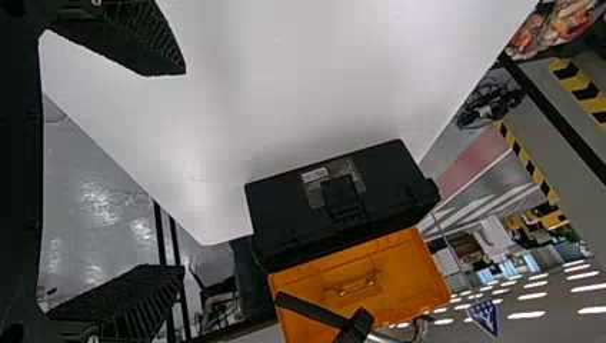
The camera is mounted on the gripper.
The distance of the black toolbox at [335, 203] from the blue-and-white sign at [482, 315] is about 15.5 ft.
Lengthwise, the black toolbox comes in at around 1.1 ft.
